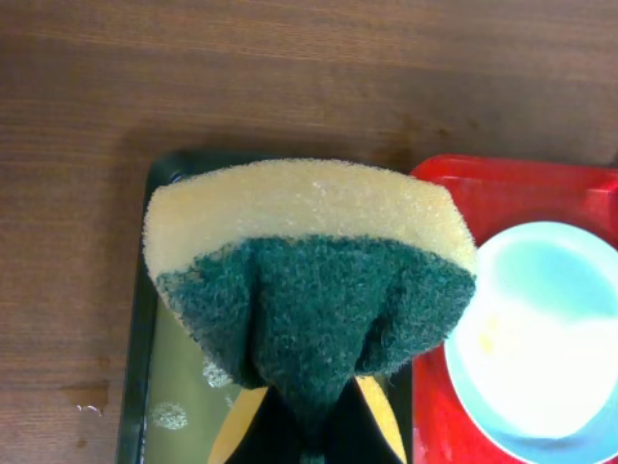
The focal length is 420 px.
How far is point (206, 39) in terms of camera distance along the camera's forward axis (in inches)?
13.80

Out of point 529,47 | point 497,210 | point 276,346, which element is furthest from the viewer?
point 529,47

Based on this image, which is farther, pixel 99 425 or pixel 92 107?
pixel 92 107

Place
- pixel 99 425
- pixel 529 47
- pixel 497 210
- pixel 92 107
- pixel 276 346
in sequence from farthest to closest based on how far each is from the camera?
pixel 529 47
pixel 497 210
pixel 92 107
pixel 99 425
pixel 276 346

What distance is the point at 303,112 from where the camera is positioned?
0.349 metres

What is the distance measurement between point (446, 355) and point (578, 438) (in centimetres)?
13.0

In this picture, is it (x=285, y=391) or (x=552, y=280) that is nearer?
(x=285, y=391)

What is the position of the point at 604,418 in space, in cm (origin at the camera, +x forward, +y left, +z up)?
(32.9, -23.9, -15.1)

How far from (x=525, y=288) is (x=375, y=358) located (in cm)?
32.0

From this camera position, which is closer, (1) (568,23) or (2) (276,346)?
(2) (276,346)

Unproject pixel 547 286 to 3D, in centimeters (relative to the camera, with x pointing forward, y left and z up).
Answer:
(34.9, -20.3, -4.7)

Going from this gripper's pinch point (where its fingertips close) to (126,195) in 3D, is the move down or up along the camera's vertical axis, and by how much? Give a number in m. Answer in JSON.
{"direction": "up", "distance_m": 0.062}

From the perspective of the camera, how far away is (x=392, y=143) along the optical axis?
1.162 ft

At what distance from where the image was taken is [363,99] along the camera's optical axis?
35.9 centimetres

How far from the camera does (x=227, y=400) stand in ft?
0.974

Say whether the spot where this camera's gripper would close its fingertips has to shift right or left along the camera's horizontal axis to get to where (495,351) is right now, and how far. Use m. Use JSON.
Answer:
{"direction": "right", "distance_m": 0.148}

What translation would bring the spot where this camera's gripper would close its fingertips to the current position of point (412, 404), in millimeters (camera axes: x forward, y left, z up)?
(189, -70, -84)

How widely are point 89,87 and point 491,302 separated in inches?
14.35

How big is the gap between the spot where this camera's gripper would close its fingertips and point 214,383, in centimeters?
22.6

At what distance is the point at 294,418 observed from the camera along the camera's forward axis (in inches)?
2.62

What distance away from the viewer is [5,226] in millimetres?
303

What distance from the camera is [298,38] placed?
362 mm

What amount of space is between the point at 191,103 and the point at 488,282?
0.283 m

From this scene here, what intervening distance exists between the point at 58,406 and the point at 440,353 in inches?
10.92

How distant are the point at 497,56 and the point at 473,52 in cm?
2.5

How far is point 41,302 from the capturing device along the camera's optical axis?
0.297m

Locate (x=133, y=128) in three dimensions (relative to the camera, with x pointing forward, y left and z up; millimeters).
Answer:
(329, 137, 81)
